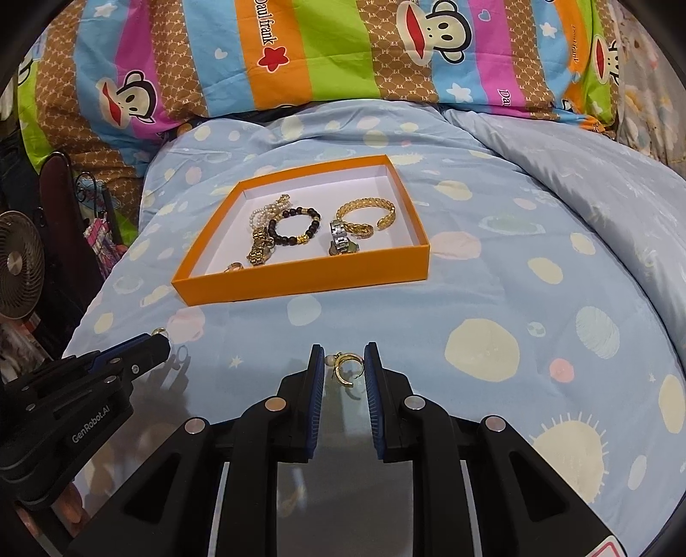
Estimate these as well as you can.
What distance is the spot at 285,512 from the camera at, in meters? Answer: That's 0.095 m.
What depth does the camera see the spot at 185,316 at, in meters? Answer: About 0.203 m.
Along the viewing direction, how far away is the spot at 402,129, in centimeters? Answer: I'd say 43.4 cm.
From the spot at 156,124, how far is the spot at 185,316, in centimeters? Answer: About 59.5 cm.
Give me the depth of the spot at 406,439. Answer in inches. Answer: It's roughly 2.6 in from the lens.
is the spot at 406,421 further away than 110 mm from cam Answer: No.
